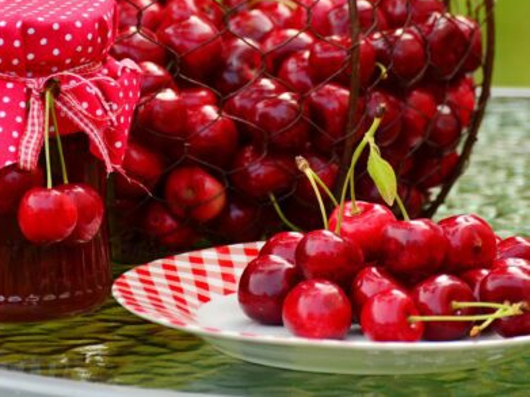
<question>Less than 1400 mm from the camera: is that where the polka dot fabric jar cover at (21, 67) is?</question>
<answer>Yes</answer>
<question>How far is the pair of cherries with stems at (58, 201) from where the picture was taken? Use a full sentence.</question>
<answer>The camera sees the pair of cherries with stems at (58, 201) at a depth of 950 mm.</answer>
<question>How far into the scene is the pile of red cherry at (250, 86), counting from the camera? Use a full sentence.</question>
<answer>The pile of red cherry at (250, 86) sits 1042 mm from the camera.</answer>
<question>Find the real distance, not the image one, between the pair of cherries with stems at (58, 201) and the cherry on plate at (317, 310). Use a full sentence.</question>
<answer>The pair of cherries with stems at (58, 201) and the cherry on plate at (317, 310) are 108 mm apart.</answer>
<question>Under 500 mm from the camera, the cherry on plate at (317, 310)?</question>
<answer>No</answer>
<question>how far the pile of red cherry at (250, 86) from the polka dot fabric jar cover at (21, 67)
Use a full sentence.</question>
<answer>The straight-line distance between the pile of red cherry at (250, 86) and the polka dot fabric jar cover at (21, 67) is 125 mm.</answer>
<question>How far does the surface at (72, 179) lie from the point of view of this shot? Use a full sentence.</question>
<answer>Along the camera's viewing axis, the surface at (72, 179) is 977 mm out.</answer>
